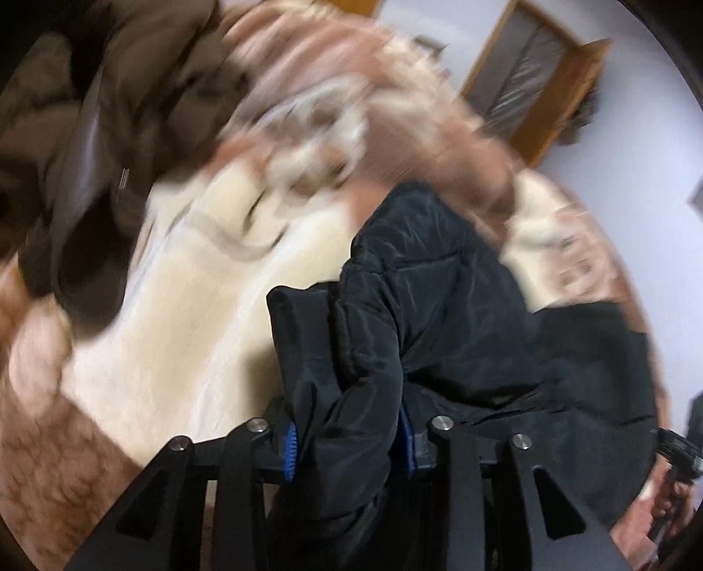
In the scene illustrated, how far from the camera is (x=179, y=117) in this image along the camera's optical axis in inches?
7.01

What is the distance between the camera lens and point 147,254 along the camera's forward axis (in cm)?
18.0

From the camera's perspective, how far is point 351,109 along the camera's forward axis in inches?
10.59

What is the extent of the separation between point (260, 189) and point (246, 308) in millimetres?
126

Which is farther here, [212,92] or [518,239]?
[518,239]

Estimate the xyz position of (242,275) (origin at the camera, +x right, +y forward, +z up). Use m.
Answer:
(-0.082, 0.201, 0.020)

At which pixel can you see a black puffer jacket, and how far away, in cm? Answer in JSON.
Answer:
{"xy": [439, 316], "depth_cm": 12.8}

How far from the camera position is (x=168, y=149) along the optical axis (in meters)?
0.191

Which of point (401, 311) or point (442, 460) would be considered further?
point (401, 311)

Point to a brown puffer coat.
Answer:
[101,131]

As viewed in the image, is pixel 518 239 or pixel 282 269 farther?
pixel 518 239

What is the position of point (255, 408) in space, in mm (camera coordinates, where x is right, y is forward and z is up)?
(-57, 151, -66)

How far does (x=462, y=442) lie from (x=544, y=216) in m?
0.506

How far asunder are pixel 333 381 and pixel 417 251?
0.085m

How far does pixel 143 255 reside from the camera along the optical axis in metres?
0.180

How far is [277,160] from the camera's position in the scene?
0.801 feet

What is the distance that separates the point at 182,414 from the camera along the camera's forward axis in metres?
0.136

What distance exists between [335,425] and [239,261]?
164 mm

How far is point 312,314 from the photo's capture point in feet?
0.385
